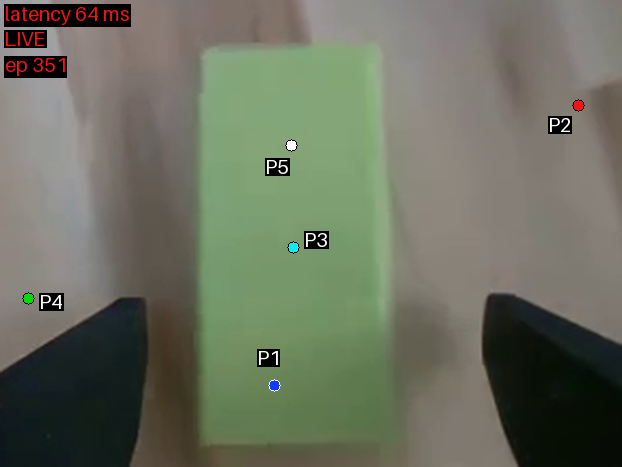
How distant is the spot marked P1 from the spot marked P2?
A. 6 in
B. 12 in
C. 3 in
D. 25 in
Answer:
C
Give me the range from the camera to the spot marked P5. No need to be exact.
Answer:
4 in.
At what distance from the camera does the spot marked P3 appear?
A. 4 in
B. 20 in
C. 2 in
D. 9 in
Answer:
A
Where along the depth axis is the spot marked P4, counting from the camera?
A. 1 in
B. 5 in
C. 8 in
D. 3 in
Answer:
B
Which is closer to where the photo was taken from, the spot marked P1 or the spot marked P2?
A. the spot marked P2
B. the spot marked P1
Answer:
B
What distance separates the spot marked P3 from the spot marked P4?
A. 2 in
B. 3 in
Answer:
A
